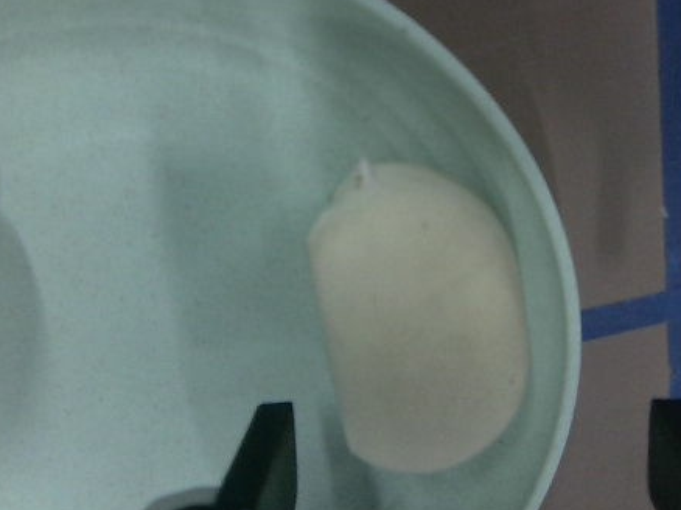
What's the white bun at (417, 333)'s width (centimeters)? I'd put it at 4.4 cm.
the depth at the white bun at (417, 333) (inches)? 5.8 in or so.
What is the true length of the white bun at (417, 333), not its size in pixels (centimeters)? Estimated 6.6 cm.
